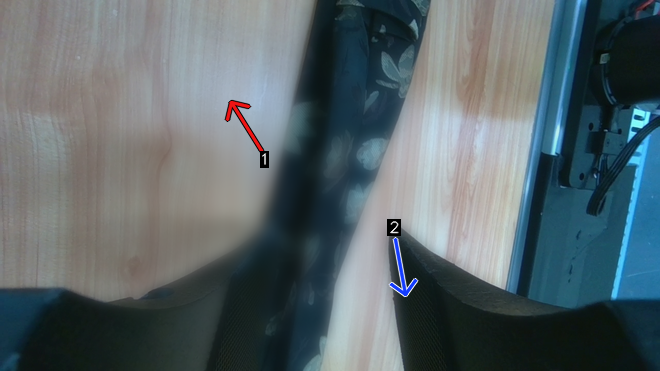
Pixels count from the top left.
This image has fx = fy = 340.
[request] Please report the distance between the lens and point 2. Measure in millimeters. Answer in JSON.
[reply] {"result_mm": 113}
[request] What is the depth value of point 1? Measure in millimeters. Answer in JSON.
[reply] {"result_mm": 165}
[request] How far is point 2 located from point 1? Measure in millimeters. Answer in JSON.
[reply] {"result_mm": 121}
